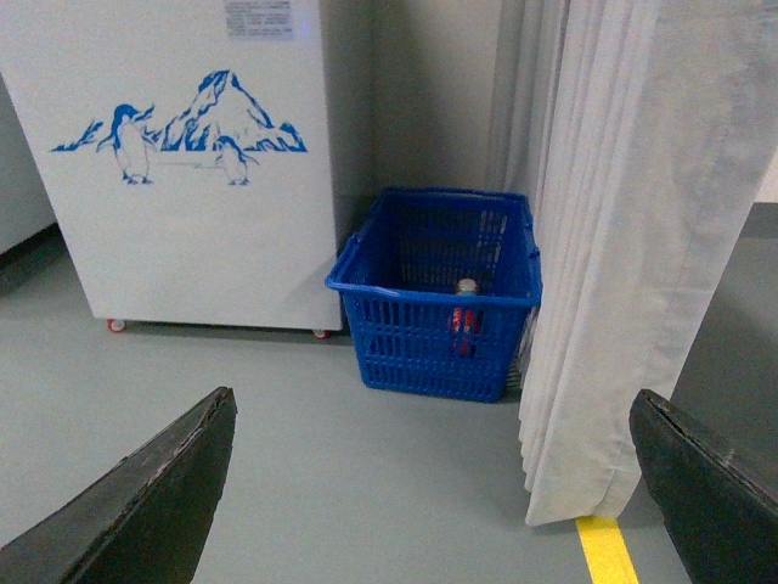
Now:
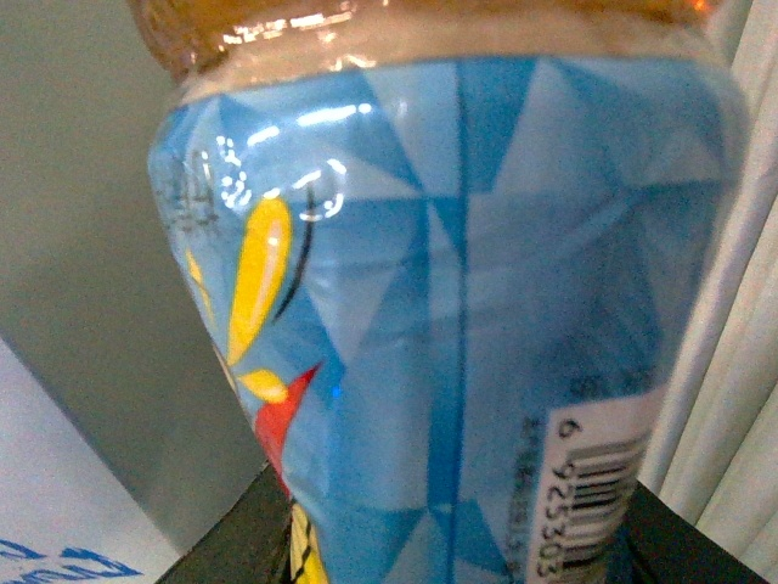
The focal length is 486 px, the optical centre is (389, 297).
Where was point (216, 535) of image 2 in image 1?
on the gripper
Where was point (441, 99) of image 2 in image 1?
out of view
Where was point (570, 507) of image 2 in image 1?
moved
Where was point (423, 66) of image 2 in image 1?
out of view
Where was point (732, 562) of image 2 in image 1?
on the gripper
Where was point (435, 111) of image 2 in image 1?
out of view
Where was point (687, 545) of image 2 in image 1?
on the gripper
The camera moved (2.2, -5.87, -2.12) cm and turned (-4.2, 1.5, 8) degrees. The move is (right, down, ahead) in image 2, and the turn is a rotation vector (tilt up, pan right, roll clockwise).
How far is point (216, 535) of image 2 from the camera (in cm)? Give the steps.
Same point in image 1: it moves with the camera, so can't triangulate
Depth ~ 6.3 cm
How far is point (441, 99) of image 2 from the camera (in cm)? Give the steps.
Same point in image 1: out of view, so can't triangulate
Depth ~ 5.4 cm
